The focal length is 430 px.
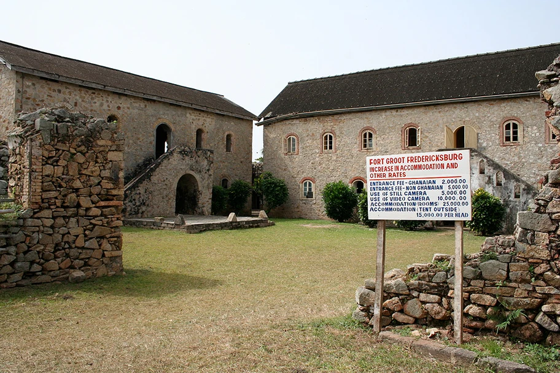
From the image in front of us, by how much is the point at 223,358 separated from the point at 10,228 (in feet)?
17.1

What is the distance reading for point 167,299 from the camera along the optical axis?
709 cm

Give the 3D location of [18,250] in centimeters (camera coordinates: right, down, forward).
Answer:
(-466, 115, 760)

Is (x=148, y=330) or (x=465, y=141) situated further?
(x=465, y=141)

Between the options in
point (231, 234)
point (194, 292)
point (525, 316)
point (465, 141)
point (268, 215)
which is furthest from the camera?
point (268, 215)

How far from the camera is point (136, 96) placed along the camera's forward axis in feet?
71.5

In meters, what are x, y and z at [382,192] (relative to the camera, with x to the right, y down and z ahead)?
(1.35, 0.09, 5.64)

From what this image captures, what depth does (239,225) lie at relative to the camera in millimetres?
18312

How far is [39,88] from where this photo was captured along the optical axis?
1789 cm

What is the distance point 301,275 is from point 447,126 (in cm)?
1550

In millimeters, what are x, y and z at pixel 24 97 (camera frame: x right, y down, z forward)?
(-10427, -3618, 17359)

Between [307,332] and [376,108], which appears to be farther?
[376,108]

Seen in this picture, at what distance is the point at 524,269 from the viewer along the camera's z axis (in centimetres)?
507

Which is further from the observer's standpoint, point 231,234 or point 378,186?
point 231,234

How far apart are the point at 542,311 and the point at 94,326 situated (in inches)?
219

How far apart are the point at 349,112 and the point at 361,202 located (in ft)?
21.1

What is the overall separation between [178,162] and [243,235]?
700 cm

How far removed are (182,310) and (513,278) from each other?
15.0 feet

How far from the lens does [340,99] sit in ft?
82.8

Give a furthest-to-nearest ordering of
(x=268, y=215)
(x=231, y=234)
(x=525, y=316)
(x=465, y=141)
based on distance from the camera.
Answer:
(x=268, y=215), (x=465, y=141), (x=231, y=234), (x=525, y=316)

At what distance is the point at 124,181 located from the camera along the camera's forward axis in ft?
69.7

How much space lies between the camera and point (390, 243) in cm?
1431

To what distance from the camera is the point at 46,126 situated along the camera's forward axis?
805cm
